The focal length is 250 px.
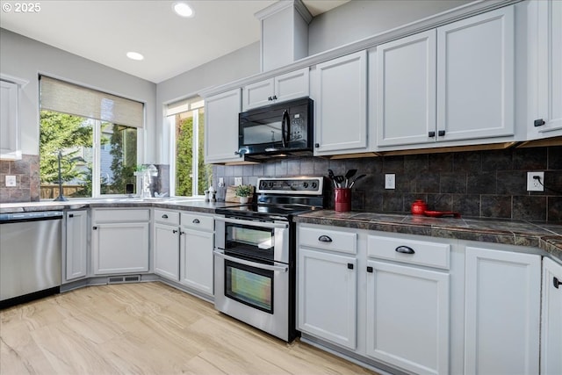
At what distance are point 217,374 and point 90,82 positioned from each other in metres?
3.71

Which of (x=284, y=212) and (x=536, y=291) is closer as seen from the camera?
(x=536, y=291)

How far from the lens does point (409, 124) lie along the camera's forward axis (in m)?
1.70

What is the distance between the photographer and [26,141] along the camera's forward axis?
2807mm

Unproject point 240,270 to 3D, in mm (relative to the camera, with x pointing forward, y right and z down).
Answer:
(2084, -334, 675)

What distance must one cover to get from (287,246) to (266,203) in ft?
2.98

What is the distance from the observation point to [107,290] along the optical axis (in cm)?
274

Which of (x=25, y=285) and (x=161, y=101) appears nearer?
(x=25, y=285)

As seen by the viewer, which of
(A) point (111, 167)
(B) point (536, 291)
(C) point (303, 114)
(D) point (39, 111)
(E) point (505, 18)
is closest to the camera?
(B) point (536, 291)

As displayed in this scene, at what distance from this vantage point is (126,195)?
12.3 feet

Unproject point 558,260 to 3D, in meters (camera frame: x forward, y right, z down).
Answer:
(1.00, 1.09, 0.29)

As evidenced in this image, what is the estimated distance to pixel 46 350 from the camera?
1.72 meters

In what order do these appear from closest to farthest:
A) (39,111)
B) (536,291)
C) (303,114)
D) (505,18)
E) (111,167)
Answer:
(536,291) < (505,18) < (303,114) < (39,111) < (111,167)

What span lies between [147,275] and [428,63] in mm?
3416

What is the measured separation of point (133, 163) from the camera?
12.6 ft

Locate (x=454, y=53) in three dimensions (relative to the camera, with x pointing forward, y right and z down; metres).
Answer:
(1.54, 1.05, -0.81)

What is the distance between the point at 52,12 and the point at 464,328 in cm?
403

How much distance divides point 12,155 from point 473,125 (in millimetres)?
3953

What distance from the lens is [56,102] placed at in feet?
10.0

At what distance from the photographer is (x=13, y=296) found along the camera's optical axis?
2312mm

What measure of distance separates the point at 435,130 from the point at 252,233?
1460 millimetres

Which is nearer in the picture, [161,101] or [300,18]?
[300,18]

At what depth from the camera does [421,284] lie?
1379mm
